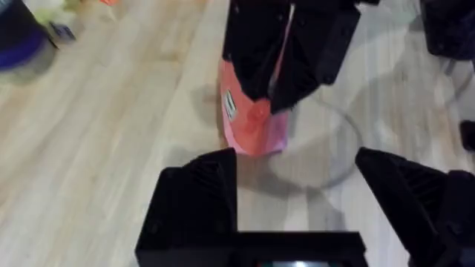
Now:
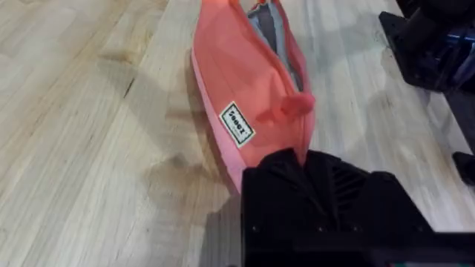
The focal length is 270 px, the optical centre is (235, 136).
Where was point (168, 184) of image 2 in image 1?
[203, 149]
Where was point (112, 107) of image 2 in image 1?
[167, 97]
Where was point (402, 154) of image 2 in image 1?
[403, 124]
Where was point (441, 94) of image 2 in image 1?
[469, 62]
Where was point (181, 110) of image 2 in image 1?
[211, 94]
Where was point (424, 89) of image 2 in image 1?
[450, 58]
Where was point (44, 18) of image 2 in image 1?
[121, 34]
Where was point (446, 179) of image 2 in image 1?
[445, 145]
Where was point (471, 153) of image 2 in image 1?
out of view
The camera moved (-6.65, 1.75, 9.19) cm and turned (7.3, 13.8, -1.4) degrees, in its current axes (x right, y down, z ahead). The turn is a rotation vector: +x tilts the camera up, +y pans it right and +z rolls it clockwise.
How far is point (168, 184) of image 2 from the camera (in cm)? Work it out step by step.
In image 1: (203, 149)
Lens distortion: small
With the camera's turn undone = (203, 149) rotated by (-7.3, -13.8, 1.4) degrees = (132, 184)
Parallax in x = 132 − 168 = -36 px
Pixels from centre = 132 − 235 = -103 px
Depth = (focal length × move right − pixels from centre × move ahead) / parallax = (270 × (-6.65) − (-103) × 9.19) / (-36) = (-1795.5 − (-946.57)) / (-36) = -848.93 / (-36) = 23.6 cm
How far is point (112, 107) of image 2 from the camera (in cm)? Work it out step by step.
In image 1: (167, 97)
Lens distortion: small
With the camera's turn undone = (167, 97) rotated by (-7.3, -13.8, 1.4) degrees = (94, 127)
Parallax in y = 127 − 107 = 20 px
Pixels from centre = 127 − 136 = -9 px
Depth = (focal length × move down − pixels from centre × move ahead) / parallax = (270 × 1.75 − (-9) × 9.19) / 20 = (472.5 − (-82.71)) / 20 = 555.21 / 20 = 27.8 cm
